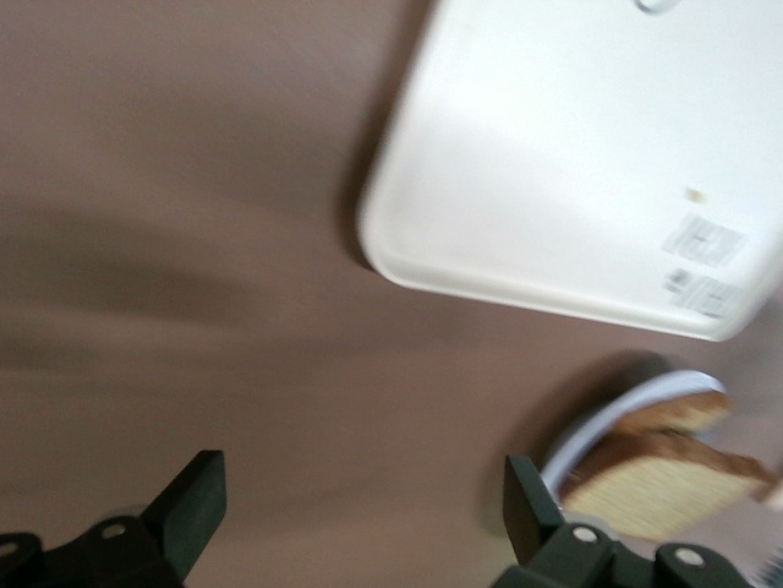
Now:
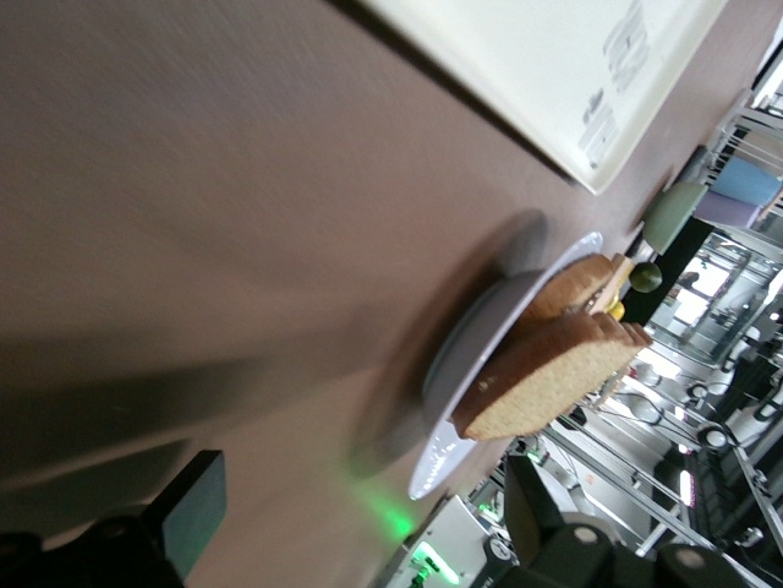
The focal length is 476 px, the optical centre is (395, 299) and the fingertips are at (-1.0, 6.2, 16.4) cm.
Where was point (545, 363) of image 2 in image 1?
[618, 468]
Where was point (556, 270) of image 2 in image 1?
[646, 399]
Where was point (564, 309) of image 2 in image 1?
[645, 430]
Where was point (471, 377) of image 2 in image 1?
[559, 468]
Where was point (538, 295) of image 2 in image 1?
[625, 418]
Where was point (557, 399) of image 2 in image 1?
[657, 508]
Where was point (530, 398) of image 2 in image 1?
[621, 498]
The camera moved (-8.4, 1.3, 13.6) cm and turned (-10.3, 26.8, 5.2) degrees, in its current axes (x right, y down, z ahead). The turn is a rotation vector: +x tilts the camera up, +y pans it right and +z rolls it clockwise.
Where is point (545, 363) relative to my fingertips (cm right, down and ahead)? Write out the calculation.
In image 1: (618, 468)
Lens distortion: small
With the camera's turn undone = (618, 468) rotated by (10.3, -26.8, -5.2) degrees = (385, 355)
Parallax in x = 385 - 545 = -160 px
Pixels from centre = 385 - 395 = -10 px
Depth = (focal length · move right - pixels from centre · move ahead) / parallax = (476 · (-8.4) - (-10) · 13.6) / (-160) = (-3998.4 - (-136)) / (-160) = -3862.4 / (-160) = 24.1 cm
Right of the camera = (x - centre x) · depth / focal length = (545 - 395) · 24.1 / 476 = 7.6 cm
Down from the camera = (y - centre y) · depth / focal length = (363 - 299) · 24.1 / 476 = 3.2 cm
From the fingertips = (right, down, depth) - fingertips = (7.6, 3.2, 24.1) - (-1.0, 6.2, 16.4) = (8.6, -3.0, 7.7) cm
Is that point where the fingertips would close? no
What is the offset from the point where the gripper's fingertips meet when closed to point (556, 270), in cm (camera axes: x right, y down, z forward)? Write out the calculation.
In image 1: (646, 399)
Lens distortion: small
With the camera's turn undone = (646, 399) rotated by (10.3, -26.8, -5.2) degrees = (404, 294)
Parallax in x = 404 - 556 = -152 px
Pixels from centre = 404 - 395 = 9 px
Depth = (focal length · move right - pixels from centre · move ahead) / parallax = (476 · (-8.4) - 9 · 13.6) / (-152) = (-3998.4 - 122.4) / (-152) = -4120.8 / (-152) = 27.1 cm
Right of the camera = (x - centre x) · depth / focal length = (556 - 395) · 27.1 / 476 = 9.2 cm
Down from the camera = (y - centre y) · depth / focal length = (270 - 299) · 27.1 / 476 = -1.7 cm
From the fingertips = (right, down, depth) - fingertips = (9.2, -1.7, 27.1) - (-1.0, 6.2, 16.4) = (10.2, -7.9, 10.7) cm
Is that point where the fingertips would close? no
